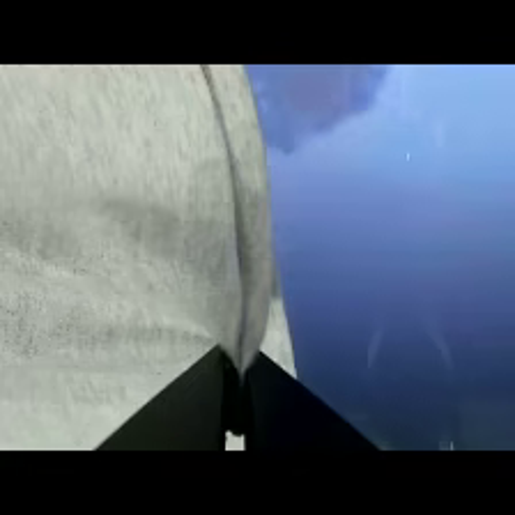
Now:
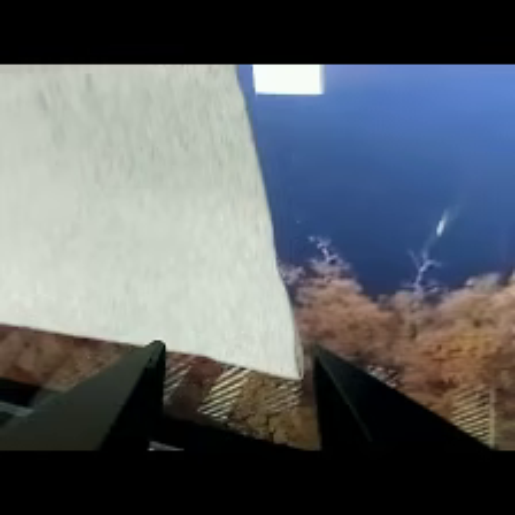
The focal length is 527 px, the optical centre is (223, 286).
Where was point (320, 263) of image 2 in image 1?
out of view
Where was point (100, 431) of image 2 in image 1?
on the gripper
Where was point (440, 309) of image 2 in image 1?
out of view
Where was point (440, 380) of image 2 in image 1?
out of view
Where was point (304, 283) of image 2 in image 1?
out of view
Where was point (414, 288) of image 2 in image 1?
out of view
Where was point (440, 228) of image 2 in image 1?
out of view
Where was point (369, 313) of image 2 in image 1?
out of view
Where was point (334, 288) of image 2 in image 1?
out of view
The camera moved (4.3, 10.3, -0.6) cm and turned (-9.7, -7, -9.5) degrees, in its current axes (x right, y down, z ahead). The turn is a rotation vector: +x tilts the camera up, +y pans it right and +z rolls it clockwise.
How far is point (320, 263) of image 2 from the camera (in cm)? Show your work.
Same point in image 1: out of view, so can't triangulate
Depth ≈ 27.5 cm
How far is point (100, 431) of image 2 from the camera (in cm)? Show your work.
Same point in image 1: it moves with the camera, so can't triangulate
Depth ≈ 11.0 cm
